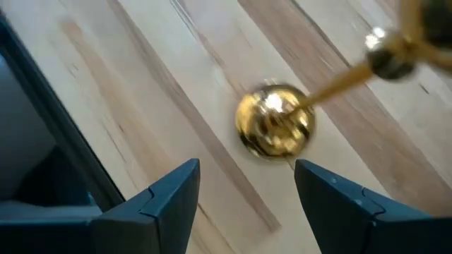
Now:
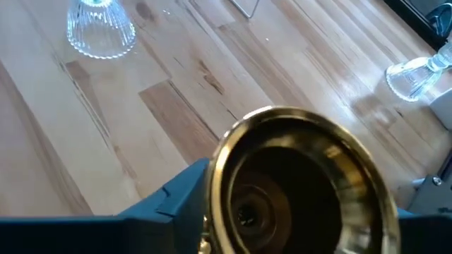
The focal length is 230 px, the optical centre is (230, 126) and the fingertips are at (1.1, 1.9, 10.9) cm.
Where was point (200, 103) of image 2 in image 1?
out of view
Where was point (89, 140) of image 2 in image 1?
[174, 25]
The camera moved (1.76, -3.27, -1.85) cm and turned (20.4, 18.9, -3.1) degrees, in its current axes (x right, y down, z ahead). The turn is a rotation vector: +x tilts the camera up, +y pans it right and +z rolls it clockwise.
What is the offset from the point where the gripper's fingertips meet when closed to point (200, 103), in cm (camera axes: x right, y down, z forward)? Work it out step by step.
Match in image 1: out of view, so can't triangulate
Depth ≈ 26.8 cm
Right of the camera = (x - centre x) · depth / focal length = (200 - 230) · 26.8 / 230 = -3.5 cm
Down from the camera = (y - centre y) · depth / focal length = (103 - 126) · 26.8 / 230 = -2.7 cm
Offset = (right, down, depth) - fingertips = (-3.5, -2.7, 26.8) - (1.1, 1.9, 10.9) = (-4.6, -4.6, 15.9) cm
Between the fingers? no
